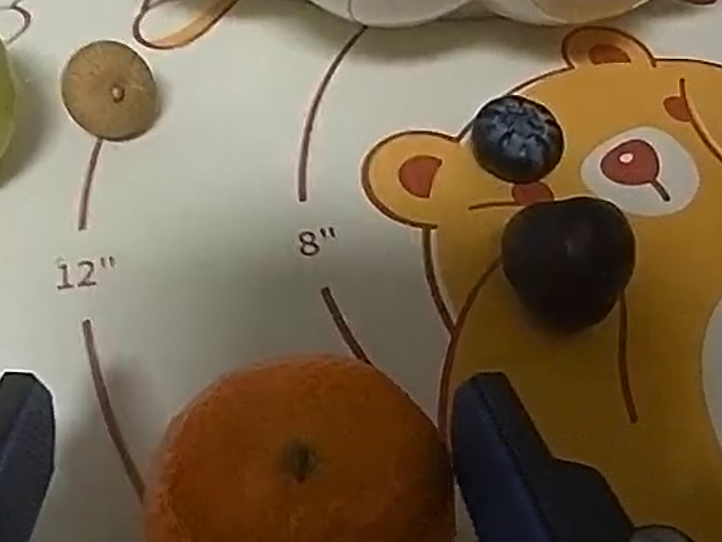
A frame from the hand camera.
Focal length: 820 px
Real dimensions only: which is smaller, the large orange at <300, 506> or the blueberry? blueberry
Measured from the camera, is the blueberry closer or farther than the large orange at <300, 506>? farther
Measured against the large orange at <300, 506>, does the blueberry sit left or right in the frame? right
